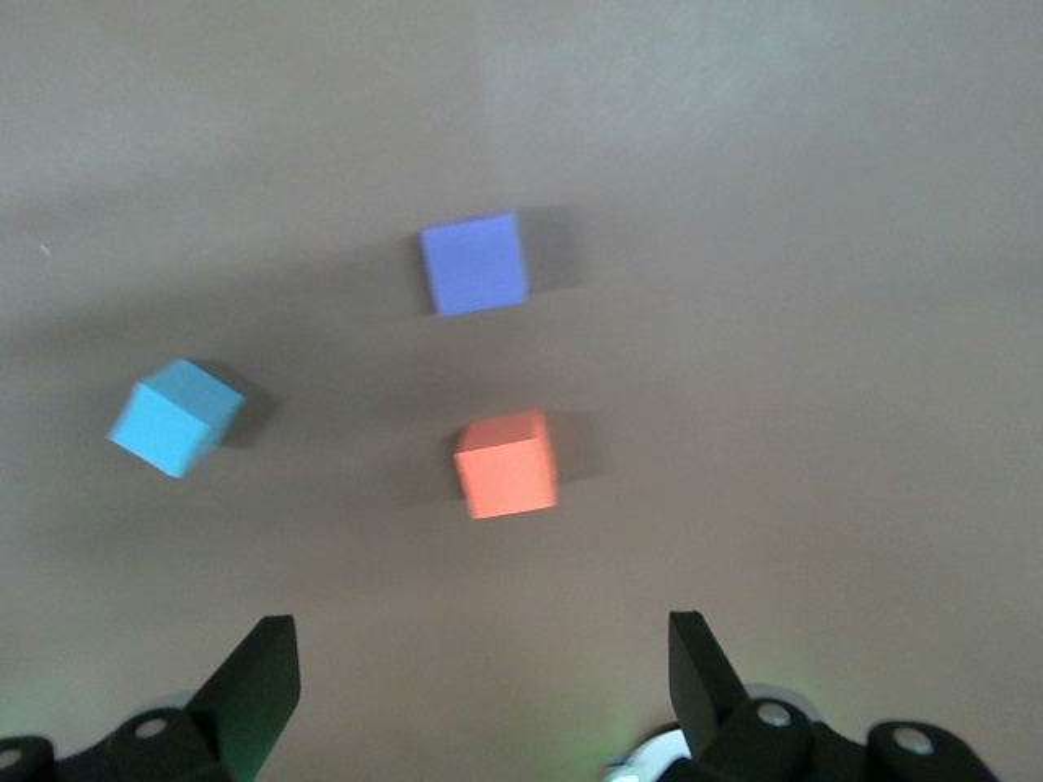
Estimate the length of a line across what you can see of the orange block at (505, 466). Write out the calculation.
Actual size ≈ 8.0 cm
Edges: (496, 418), (515, 514)
Size in the image = √((515 - 496)² + (514 - 418)²) = 98 px
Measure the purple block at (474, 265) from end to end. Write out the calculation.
Actual size ≈ 6.7 cm
Edges: (427, 274), (524, 256)
Size in the image = √((524 - 427)² + (274 - 256)²) = 99 px
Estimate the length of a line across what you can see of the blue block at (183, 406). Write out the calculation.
Actual size ≈ 8.6 cm
Edges: (148, 462), (206, 370)
Size in the image = √((206 - 148)² + (462 - 370)²) = 109 px
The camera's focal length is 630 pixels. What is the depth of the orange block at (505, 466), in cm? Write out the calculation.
Depth = focal length × actual size / size in the image = 630 × 8.0 / 98 = 51.4 cm
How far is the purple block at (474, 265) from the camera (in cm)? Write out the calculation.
Depth = focal length × actual size / size in the image = 630 × 6.7 / 99 = 42.6 cm
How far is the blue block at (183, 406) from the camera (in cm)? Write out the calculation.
Depth = focal length × actual size / size in the image = 630 × 8.6 / 109 = 49.7 cm
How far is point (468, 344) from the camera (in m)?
0.510
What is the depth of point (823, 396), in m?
0.509
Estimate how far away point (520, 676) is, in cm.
64.3
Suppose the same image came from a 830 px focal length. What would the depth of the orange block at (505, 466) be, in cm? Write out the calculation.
Depth = focal length × actual size / size in the image = 830 × 8.0 / 98 = 67.8 cm
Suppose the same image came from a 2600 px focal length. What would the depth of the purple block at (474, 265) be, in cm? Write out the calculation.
Depth = focal length × actual size / size in the image = 2600 × 6.7 / 99 = 176.0 cm
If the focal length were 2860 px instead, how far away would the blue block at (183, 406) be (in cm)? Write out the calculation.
Depth = focal length × actual size / size in the image = 2860 × 8.6 / 109 = 225.7 cm
